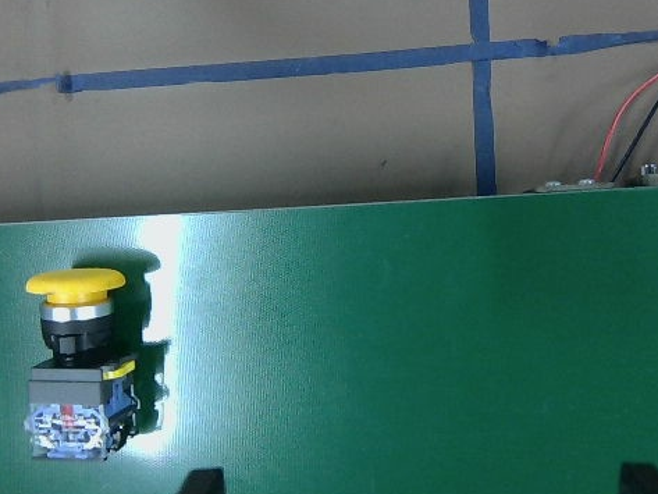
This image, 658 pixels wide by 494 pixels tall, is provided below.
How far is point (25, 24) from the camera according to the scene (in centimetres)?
38.6

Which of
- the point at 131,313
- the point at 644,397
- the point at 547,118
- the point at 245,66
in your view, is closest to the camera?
the point at 644,397

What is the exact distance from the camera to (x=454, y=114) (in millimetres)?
348

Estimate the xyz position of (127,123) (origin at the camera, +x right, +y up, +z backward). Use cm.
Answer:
(-11.5, 7.1, -37.7)

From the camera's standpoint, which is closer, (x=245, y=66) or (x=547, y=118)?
(x=547, y=118)

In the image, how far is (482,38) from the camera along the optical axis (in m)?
0.346

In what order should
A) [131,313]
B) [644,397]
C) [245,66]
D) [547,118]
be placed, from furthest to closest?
[245,66]
[547,118]
[131,313]
[644,397]

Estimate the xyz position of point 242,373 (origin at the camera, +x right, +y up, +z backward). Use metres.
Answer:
(-0.039, -0.057, -0.296)

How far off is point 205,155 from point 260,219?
9.5cm

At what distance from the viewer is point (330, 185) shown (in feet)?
1.176

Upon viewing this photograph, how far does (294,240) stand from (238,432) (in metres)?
0.091

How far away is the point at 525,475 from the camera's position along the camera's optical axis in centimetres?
27.6

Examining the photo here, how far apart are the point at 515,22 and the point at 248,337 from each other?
21.7 centimetres

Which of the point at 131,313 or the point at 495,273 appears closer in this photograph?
the point at 495,273

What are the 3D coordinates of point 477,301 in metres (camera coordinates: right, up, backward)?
(0.065, -0.024, -0.279)

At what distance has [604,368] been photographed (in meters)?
0.272

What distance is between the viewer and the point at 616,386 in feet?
0.890

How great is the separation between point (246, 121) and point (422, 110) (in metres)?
0.098

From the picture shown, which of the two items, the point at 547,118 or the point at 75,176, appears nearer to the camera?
the point at 547,118

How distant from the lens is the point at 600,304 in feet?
0.892

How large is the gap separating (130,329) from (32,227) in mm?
65

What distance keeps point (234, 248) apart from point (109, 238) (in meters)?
0.059

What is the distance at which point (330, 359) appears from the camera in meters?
0.290
